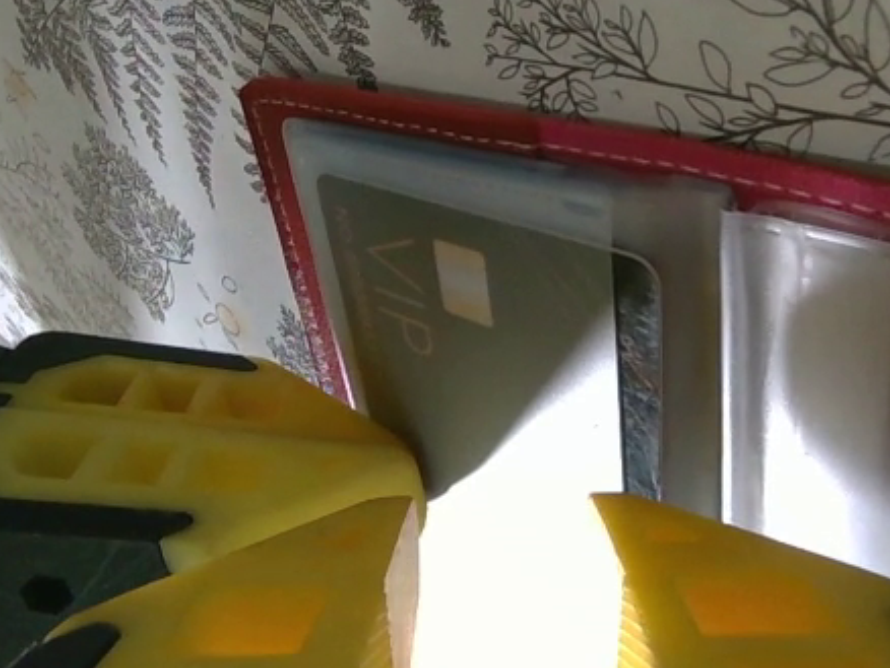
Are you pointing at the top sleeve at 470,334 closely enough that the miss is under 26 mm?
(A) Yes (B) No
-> (A) Yes
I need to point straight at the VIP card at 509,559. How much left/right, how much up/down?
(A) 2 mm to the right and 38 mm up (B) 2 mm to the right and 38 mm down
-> (B) 2 mm to the right and 38 mm down
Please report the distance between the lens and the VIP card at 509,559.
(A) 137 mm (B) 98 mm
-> (A) 137 mm
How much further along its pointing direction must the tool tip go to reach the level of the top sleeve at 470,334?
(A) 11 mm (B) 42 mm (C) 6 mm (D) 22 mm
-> (D) 22 mm
